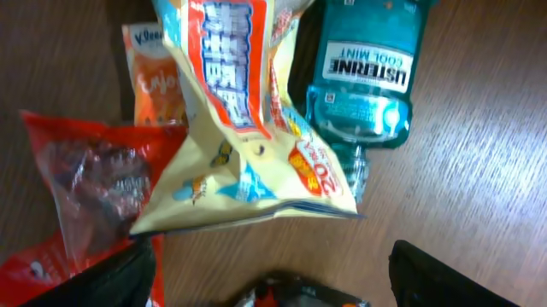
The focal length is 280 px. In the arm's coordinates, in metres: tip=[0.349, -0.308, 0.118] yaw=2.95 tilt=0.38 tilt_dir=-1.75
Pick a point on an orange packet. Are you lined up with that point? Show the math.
Orange packet: at (154, 77)
Where the gripper would land: (271, 223)
Offset right in the picture ~ -0.078 m
Offset up in the picture ~ 0.081 m
Picture right, in the arm's axes = (cos(yaw), sin(yaw)) = (cos(2.95), sin(2.95)) = (-0.982, 0.190)
Picture up, in the arm's axes = (-sin(yaw), cos(yaw)) = (-0.190, -0.982)
Move = offset right * picture right + offset up * picture up = -0.078 * (-0.982, 0.190) + 0.081 * (-0.190, -0.982) = (0.061, -0.094) m
Target = tip + move = (0.349, -0.308) + (0.061, -0.094) = (0.410, -0.402) m
Distance to move = sqrt(0.061**2 + (-0.094)**2) = 0.112 m
Lined up (within 0.02 m)? 0.112 >= 0.02, so no
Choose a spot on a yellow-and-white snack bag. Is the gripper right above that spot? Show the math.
Yellow-and-white snack bag: at (239, 128)
Where the gripper would land: (271, 223)
Offset right in the picture ~ -0.017 m
Offset up in the picture ~ 0.045 m
Picture right, in the arm's axes = (cos(yaw), sin(yaw)) = (cos(2.95), sin(2.95)) = (-0.982, 0.190)
Picture up, in the arm's axes = (-sin(yaw), cos(yaw)) = (-0.190, -0.982)
Move = offset right * picture right + offset up * picture up = -0.017 * (-0.982, 0.190) + 0.045 * (-0.190, -0.982) = (0.008, -0.047) m
Target = tip + move = (0.349, -0.308) + (0.008, -0.047) = (0.357, -0.355) m
Distance to move = sqrt(0.008**2 + (-0.047)**2) = 0.048 m
Lined up (within 0.02 m)? 0.048 >= 0.02, so no
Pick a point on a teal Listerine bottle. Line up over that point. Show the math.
Teal Listerine bottle: at (367, 77)
Where the gripper would land: (271, 223)
Offset right in the picture ~ 0.060 m
Offset up in the picture ~ 0.080 m
Picture right, in the arm's axes = (cos(yaw), sin(yaw)) = (cos(2.95), sin(2.95)) = (-0.982, 0.190)
Picture up, in the arm's axes = (-sin(yaw), cos(yaw)) = (-0.190, -0.982)
Move = offset right * picture right + offset up * picture up = 0.060 * (-0.982, 0.190) + 0.080 * (-0.190, -0.982) = (-0.074, -0.067) m
Target = tip + move = (0.349, -0.308) + (-0.074, -0.067) = (0.275, -0.375) m
Distance to move = sqrt((-0.074)**2 + (-0.067)**2) = 0.100 m
Lined up already (within 0.02 m)? 0.100 >= 0.02, so no
